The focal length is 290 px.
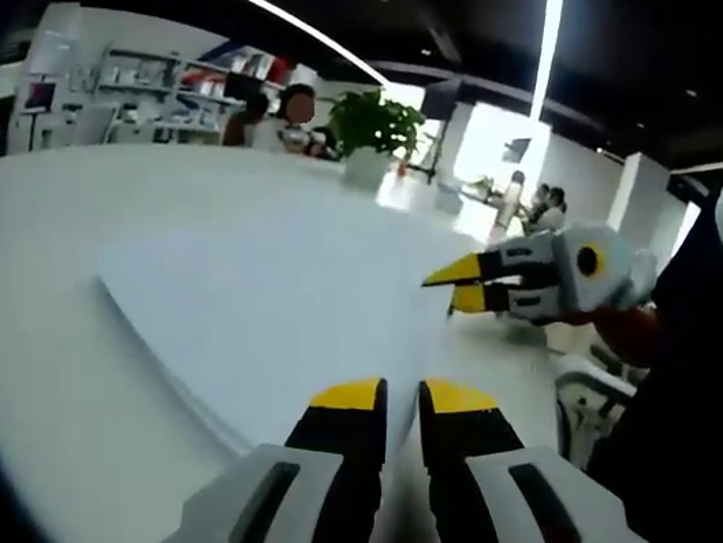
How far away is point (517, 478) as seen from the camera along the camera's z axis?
0.050 meters

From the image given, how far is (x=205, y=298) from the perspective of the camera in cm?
17.6

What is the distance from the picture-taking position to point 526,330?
26.0 cm

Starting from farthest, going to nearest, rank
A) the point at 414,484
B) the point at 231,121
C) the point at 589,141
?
the point at 589,141
the point at 231,121
the point at 414,484

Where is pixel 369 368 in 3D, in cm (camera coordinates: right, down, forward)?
(0.4, 5.5, 15.7)

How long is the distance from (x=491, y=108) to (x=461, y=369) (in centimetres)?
611.0

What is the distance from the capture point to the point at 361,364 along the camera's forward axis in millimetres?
159

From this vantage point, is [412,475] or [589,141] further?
[589,141]

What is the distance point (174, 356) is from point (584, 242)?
281 millimetres

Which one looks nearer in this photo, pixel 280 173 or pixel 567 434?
pixel 567 434

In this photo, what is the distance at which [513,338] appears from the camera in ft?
0.787

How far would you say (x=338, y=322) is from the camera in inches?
7.66

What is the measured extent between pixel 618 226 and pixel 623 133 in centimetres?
167.2

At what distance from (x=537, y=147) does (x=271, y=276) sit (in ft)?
19.423

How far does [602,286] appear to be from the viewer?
0.160 meters

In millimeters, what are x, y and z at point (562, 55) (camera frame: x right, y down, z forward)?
(2366, -2668, 2138)

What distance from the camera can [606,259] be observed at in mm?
154

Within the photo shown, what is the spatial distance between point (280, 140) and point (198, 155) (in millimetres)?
1001

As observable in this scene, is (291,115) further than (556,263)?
Yes

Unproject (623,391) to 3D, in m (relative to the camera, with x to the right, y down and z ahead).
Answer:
(0.442, 0.222, 0.312)

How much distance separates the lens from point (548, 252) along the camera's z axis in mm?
215

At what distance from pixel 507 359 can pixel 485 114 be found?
6.021 m

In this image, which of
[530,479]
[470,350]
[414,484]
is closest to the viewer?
[530,479]
